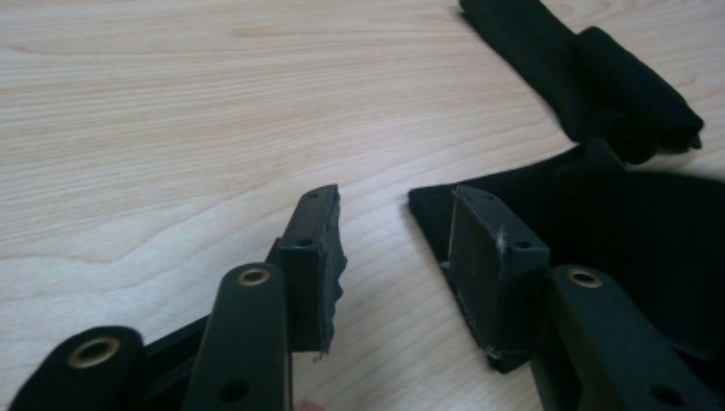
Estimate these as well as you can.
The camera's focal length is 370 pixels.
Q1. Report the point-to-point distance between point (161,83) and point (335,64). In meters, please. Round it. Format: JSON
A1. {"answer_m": 0.08}

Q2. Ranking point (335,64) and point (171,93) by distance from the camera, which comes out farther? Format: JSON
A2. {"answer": "point (335,64)"}

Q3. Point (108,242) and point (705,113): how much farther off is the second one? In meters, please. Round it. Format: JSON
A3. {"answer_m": 0.12}

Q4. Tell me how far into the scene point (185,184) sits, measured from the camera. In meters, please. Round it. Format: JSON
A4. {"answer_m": 0.14}

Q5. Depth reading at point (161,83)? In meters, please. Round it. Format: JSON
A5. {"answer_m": 0.16}

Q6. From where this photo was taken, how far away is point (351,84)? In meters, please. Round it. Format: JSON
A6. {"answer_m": 0.19}

